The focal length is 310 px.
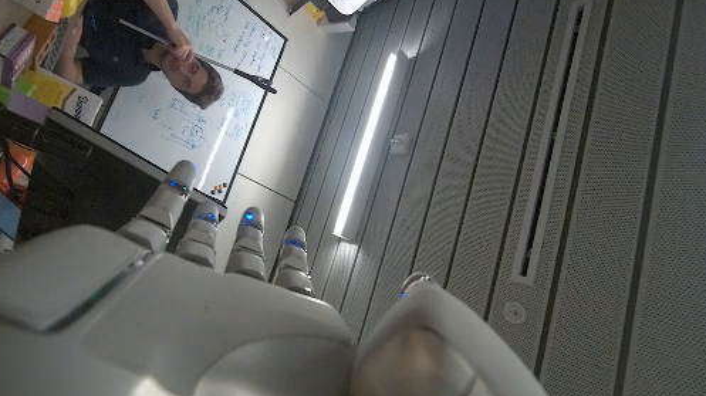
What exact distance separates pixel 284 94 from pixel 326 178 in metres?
0.680

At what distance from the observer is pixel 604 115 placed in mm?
1307

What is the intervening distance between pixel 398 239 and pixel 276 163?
1145mm

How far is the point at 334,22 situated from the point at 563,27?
5.083 ft

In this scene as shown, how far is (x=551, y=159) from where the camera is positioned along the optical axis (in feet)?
4.525

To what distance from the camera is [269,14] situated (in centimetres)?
219.7

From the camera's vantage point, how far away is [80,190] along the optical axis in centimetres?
57.7

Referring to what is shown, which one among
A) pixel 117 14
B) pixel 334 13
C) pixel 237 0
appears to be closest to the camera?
pixel 117 14

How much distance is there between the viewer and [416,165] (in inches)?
71.61

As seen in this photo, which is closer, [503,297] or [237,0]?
[503,297]

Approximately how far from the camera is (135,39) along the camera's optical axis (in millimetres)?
1201

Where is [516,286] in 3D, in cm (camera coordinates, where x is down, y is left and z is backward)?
(31.3, -61.4, -130.1)

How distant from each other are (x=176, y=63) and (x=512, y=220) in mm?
1542

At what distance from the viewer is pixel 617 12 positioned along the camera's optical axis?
1.407 m

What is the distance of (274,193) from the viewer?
94.23 inches

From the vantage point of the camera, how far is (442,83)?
189.8 cm

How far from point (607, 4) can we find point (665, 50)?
31.7 centimetres

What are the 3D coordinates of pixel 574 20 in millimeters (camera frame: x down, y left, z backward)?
(-713, -946, -1512)

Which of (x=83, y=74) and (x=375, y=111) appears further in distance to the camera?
(x=375, y=111)

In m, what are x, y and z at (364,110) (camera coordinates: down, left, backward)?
(-0.587, -0.069, -2.302)

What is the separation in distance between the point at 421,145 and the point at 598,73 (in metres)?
0.765

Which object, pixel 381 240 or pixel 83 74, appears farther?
pixel 381 240

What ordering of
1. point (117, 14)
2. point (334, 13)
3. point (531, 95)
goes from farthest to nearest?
point (334, 13), point (531, 95), point (117, 14)
